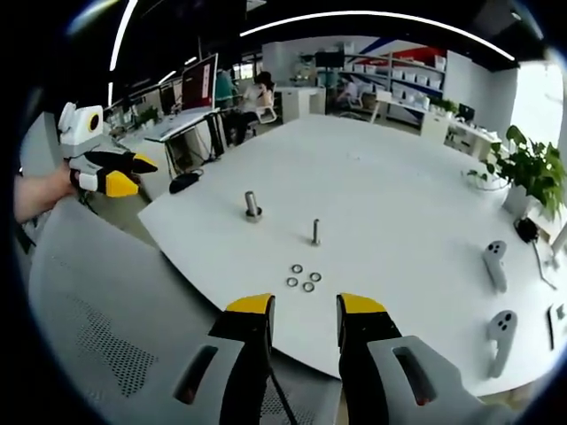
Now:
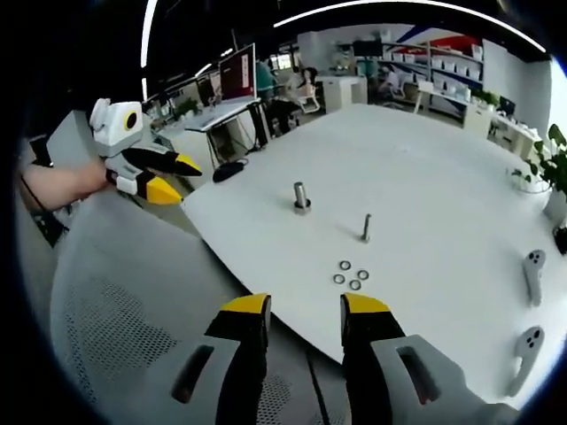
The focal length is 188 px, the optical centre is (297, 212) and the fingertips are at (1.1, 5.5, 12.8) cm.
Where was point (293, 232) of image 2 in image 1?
[246, 239]
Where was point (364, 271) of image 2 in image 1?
[316, 273]
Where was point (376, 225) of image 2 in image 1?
[327, 229]
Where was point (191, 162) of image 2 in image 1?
[148, 159]
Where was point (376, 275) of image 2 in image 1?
[328, 276]
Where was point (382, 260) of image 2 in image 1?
[335, 262]
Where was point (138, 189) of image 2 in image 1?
[98, 185]
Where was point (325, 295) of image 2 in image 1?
[281, 297]
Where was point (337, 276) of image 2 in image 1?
[290, 280]
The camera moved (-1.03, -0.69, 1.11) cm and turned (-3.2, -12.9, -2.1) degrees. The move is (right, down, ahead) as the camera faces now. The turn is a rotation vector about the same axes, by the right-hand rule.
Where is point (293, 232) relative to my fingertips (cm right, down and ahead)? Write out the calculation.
Match in image 1: (246, 239)
Lens distortion: small
Corrected for the turn = (246, 239) rotated by (3.2, 12.9, 2.1) degrees = (289, 227)
Shift in y = 227 - 232 = -5 px, too small to triangulate
Estimated depth ≈ 35.4 cm
Right of the camera = (x - centre x) × depth / focal length = (293 - 297) × 35.4 / 188 = -0.8 cm
Down from the camera = (y - centre y) × depth / focal length = (232 - 212) × 35.4 / 188 = 3.8 cm
From the fingertips = (right, down, depth) - fingertips = (-0.8, 3.8, 35.4) - (1.1, 5.5, 12.8) = (-1.9, -1.7, 22.6) cm
If I closed now, would that point be between the fingertips? no
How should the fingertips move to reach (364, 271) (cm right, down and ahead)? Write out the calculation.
Match in image 1: (316, 273)
Lens distortion: small
Corrected for the turn = (316, 273) rotated by (3.2, 12.9, 2.1) degrees = (358, 266)
Shift in x = 358 - 364 = -6 px, too small to triangulate
Estimated depth ≈ 26.9 cm
Right of the camera ≈ 10.5 cm
Down from the camera ≈ 9.2 cm
From the fingertips = (right, down, depth) - fingertips = (10.5, 9.2, 26.9) - (1.1, 5.5, 12.8) = (9.4, 3.7, 14.1) cm
If I closed now, would that point be between the fingertips? no
